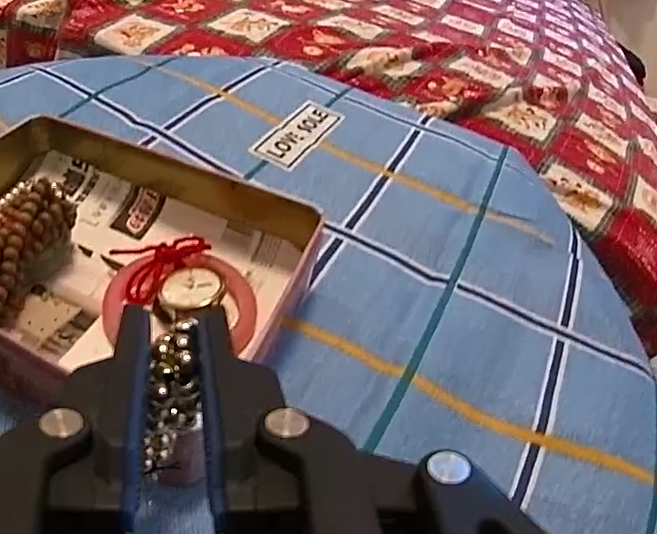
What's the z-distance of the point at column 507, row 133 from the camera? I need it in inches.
20.2 inches

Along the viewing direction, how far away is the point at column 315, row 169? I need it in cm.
38.2 centimeters

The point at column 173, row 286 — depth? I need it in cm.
26.4 centimeters

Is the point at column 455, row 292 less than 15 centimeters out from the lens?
nope

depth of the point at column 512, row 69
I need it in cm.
67.8 centimeters

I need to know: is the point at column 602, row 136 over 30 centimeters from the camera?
yep

